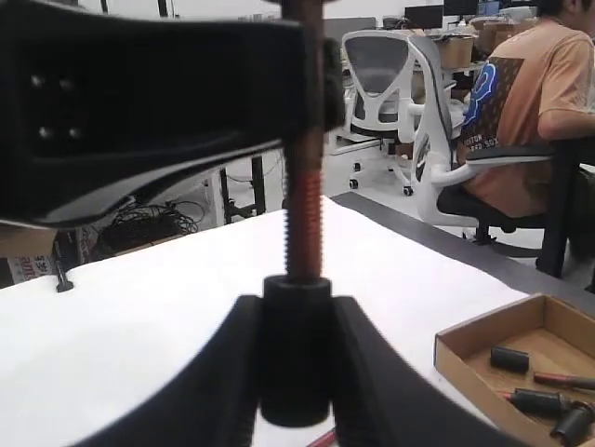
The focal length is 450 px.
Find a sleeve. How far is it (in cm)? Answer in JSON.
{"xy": [567, 81], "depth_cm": 122.7}
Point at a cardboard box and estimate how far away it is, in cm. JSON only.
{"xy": [540, 325], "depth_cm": 51.2}
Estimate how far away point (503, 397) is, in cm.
41.6
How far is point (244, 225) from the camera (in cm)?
82.4
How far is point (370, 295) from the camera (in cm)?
59.6
